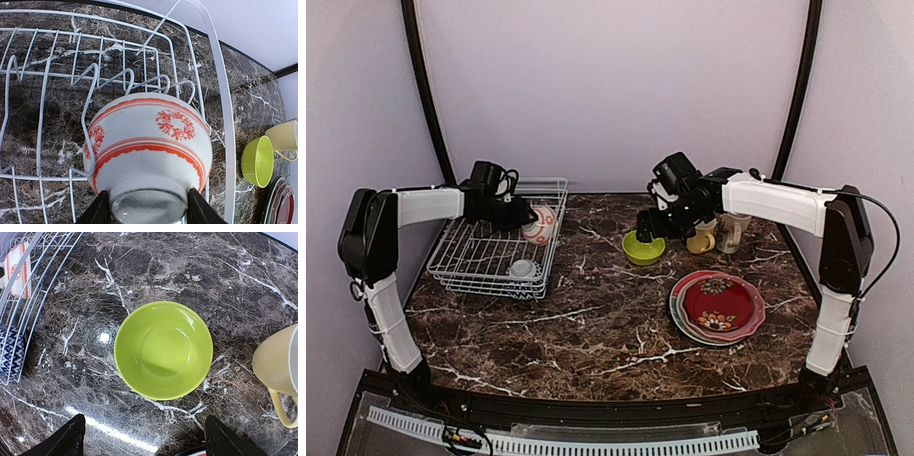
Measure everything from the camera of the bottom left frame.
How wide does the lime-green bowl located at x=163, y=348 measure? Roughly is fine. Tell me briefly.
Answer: Around 11 centimetres across.
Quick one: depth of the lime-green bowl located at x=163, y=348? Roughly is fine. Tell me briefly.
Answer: About 21 centimetres.
